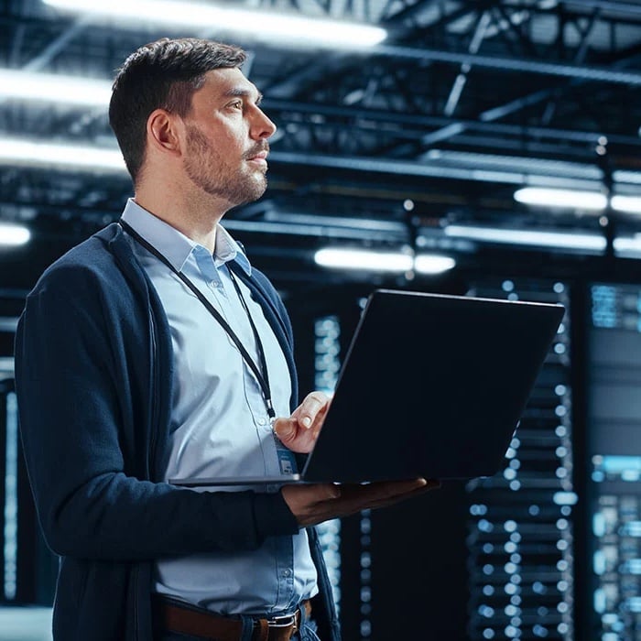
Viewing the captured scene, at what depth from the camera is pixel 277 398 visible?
287 centimetres

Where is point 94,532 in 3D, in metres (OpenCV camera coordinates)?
(-0.28, 0.27, 2.42)

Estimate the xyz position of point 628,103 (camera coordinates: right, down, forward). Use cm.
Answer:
(373, -262, 2328)

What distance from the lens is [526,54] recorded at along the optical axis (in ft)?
56.7

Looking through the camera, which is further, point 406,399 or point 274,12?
point 274,12

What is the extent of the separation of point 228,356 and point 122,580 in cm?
39

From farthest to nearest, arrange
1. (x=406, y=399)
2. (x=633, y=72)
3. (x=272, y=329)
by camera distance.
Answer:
(x=633, y=72)
(x=272, y=329)
(x=406, y=399)

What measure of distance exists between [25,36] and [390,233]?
21.9 feet

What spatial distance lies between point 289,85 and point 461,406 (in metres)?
20.0

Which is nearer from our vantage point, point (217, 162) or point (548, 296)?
point (217, 162)

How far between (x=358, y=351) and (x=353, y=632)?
8.25 meters

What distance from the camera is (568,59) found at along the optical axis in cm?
2033

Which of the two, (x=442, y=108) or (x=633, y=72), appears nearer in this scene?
(x=633, y=72)

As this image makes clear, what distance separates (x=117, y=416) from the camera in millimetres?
2521

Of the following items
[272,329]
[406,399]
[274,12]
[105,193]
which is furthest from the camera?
[105,193]

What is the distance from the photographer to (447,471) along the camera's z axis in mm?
2567

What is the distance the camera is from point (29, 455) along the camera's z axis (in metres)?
2.56

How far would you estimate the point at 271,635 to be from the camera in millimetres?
2595

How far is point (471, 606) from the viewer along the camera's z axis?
384 inches

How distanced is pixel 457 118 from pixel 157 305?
53.7 ft

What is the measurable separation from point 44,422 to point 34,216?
1019 inches

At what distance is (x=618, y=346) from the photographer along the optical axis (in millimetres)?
9820

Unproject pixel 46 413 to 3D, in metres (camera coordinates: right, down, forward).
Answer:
(-0.35, 0.12, 2.48)
